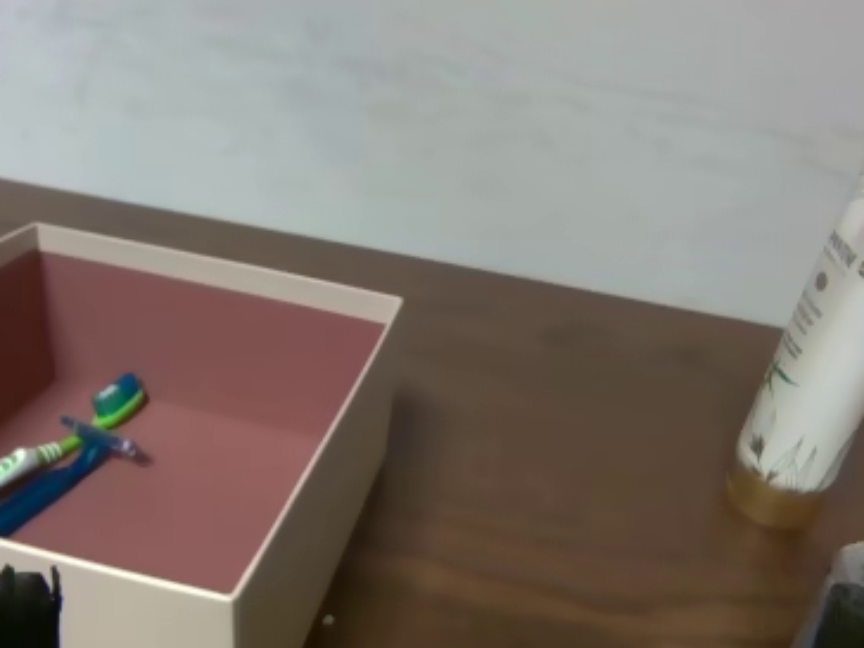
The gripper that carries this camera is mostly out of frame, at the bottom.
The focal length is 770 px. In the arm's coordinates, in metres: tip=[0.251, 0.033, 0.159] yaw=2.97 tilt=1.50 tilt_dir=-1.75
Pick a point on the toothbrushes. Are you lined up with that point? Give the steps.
Toothbrushes: at (24, 464)
Spot straight below the gripper: below the image
Offset right in the image: about -0.169 m
Offset up in the image: about 0.205 m
Image right, in the arm's axes = (cos(yaw), sin(yaw)) = (cos(2.97), sin(2.97)) = (-0.985, 0.171)
Image up, in the arm's axes = (-sin(yaw), cos(yaw)) = (-0.171, -0.985)
Move = offset right * image right + offset up * image up = -0.169 * (-0.985, 0.171) + 0.205 * (-0.171, -0.985) = (0.131, -0.231) m
New position = tip + move = (0.251, 0.033) + (0.131, -0.231) = (0.382, -0.198) m
Distance to move = sqrt(0.131^2 + (-0.231)^2) = 0.266 m
Lined up (within 0.02 m)? 0.266 >= 0.02, so no
